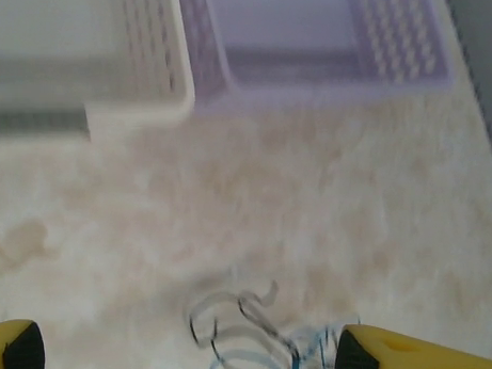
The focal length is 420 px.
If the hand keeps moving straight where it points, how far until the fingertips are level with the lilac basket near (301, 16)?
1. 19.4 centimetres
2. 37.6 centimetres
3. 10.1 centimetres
2.
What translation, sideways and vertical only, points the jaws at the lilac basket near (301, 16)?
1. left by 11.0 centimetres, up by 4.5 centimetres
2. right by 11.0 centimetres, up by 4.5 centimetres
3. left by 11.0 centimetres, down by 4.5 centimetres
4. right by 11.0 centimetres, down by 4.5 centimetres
2.
